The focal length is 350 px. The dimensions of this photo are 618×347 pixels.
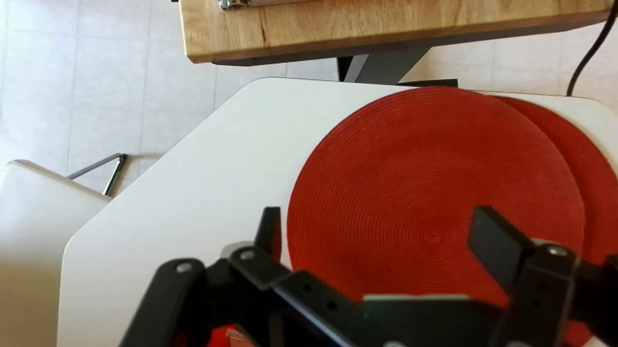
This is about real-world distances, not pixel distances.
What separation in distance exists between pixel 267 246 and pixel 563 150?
46.5 cm

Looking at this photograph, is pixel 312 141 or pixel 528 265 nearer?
pixel 528 265

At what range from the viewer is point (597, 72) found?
131.9cm

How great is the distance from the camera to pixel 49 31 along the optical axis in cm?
127.1

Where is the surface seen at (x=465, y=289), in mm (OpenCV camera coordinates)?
(196, 145, 449)

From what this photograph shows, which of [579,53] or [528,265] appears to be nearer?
[528,265]

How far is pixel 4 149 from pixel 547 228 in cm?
163.6

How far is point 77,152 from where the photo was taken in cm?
128.0

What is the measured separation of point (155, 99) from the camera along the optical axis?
50.42 inches

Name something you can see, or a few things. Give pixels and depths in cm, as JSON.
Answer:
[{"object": "wooden bench", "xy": [337, 28], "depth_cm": 42.1}]

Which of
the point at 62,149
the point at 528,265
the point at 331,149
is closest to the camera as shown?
the point at 528,265

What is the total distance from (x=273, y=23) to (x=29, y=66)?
1.306 metres

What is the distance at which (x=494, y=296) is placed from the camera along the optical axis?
45.0 centimetres

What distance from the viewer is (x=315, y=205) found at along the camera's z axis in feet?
1.456

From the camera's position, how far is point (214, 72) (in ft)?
4.198

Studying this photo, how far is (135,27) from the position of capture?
50.18 inches

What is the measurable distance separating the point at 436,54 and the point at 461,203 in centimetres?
103.0

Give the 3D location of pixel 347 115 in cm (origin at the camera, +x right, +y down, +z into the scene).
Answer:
(4.6, -7.5, 44.5)
